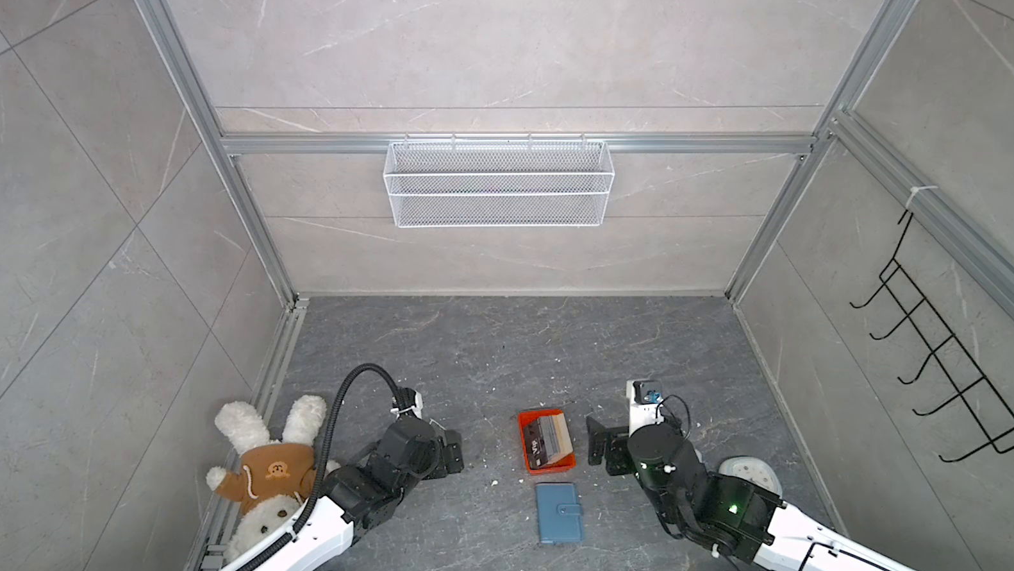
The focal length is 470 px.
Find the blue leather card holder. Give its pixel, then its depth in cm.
(561, 517), 85.5 cm
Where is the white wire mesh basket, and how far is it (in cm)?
(418, 187), 90.7 cm
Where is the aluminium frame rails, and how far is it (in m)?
(803, 142), 0.948 m
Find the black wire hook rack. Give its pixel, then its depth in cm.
(977, 396), 65.7 cm
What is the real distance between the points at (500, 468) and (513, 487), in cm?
4.6
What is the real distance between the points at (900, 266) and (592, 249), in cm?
58.8
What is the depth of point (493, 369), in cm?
108.2
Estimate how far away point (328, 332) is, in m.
1.160
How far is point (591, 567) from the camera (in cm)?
81.5
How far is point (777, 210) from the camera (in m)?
1.059
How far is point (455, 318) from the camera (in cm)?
118.5
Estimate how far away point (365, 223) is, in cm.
109.6
